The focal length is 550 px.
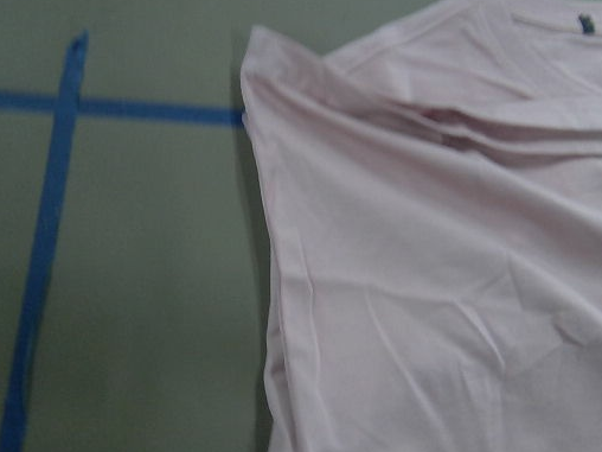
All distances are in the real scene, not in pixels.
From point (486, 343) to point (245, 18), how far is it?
0.663 ft

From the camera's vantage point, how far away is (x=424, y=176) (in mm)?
274

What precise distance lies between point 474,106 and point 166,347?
7.64 inches

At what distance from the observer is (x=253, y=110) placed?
0.889ft

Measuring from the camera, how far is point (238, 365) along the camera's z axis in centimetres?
24.1

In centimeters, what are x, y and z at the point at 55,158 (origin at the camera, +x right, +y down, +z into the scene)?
(-11.3, -3.1, 25.6)

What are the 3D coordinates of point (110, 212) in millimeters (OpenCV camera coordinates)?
(-86, -6, 253)

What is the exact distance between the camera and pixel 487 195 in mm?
275

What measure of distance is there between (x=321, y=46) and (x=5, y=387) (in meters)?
0.215

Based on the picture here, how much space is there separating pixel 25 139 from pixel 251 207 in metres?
0.108

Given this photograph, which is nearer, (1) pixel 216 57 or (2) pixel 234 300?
(2) pixel 234 300

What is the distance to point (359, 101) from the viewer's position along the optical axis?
28.1cm

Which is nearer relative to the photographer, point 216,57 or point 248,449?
point 248,449

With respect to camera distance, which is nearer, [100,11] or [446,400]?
[446,400]

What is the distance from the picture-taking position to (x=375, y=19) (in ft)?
0.975

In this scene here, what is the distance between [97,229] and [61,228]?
0.62 inches

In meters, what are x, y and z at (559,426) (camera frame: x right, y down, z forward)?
(0.118, 0.092, 0.249)

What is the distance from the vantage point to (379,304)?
0.253 m

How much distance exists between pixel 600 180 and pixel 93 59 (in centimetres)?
26.6

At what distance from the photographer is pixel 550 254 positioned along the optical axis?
27.1cm

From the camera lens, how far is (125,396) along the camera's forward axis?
9.17 inches
